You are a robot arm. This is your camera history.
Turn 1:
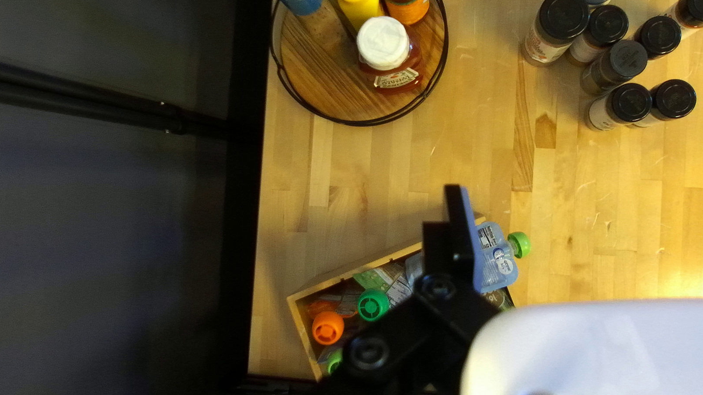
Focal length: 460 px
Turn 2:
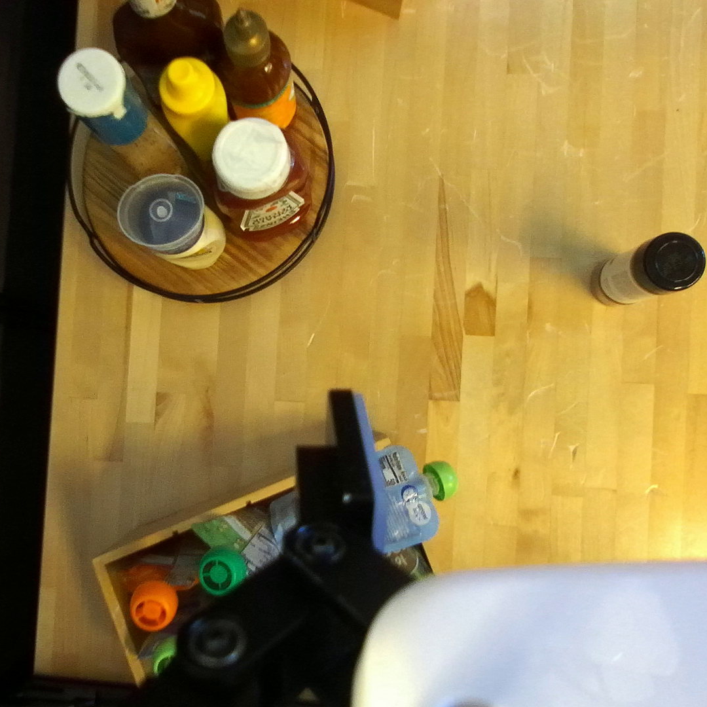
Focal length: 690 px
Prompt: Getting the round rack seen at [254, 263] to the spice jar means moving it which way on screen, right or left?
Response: right

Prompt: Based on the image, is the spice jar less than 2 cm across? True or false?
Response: false

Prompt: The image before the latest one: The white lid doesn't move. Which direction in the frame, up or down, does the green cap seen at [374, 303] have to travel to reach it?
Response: up

